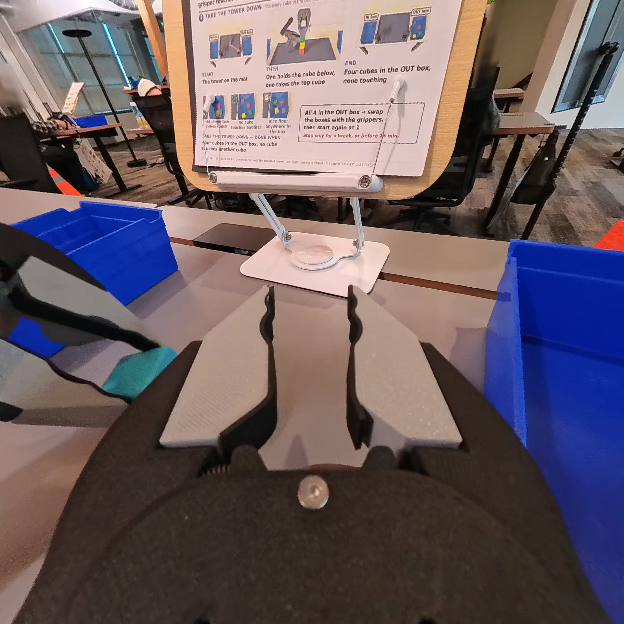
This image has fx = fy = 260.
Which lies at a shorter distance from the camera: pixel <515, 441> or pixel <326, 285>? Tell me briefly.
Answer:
Closer: pixel <515, 441>
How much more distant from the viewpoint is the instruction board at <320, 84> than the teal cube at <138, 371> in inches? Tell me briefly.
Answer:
Estimated 3.6 in.
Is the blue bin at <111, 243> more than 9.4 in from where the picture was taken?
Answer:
yes
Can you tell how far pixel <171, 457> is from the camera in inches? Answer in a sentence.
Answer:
Its depth is about 2.3 in.
